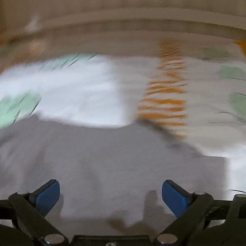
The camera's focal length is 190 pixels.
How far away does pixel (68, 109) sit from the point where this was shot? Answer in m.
~0.428 meters
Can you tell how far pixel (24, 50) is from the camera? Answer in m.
~1.090 meters
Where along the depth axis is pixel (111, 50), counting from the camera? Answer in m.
~0.875 meters
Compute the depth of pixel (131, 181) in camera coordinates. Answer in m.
~0.224 meters
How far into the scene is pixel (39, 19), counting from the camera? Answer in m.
~1.128 meters
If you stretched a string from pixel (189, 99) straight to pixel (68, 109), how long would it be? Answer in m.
~0.275 meters
